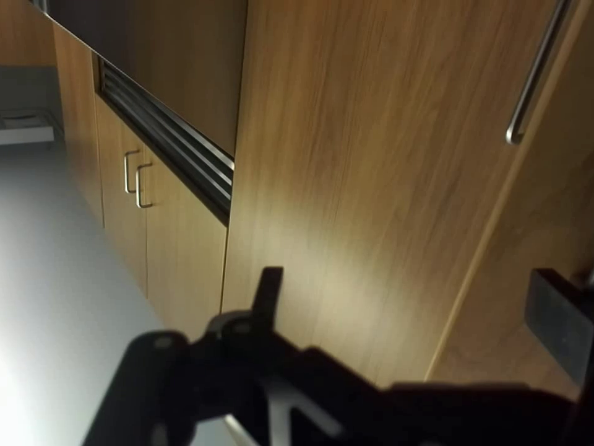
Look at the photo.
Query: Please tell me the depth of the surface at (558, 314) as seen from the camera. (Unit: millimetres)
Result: 137mm
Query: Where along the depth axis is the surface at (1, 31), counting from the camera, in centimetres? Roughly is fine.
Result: 149cm
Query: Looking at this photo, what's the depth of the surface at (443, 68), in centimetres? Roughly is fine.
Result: 37cm
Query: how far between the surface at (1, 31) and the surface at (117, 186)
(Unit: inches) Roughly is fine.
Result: 30in
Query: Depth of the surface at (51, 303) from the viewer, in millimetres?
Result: 1398mm
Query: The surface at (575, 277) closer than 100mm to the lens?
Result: No
